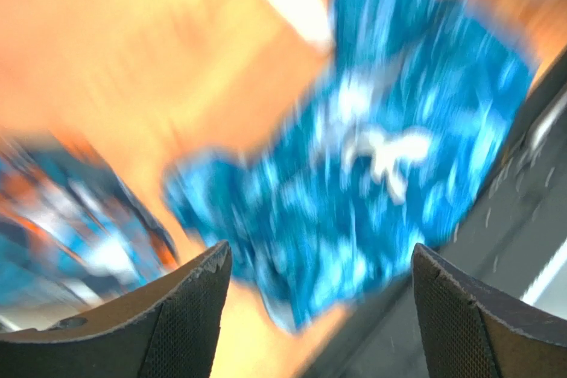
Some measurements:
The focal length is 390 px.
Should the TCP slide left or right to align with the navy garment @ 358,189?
right
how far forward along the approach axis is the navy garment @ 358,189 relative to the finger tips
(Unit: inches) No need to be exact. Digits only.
8
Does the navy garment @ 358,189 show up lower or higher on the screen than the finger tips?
higher
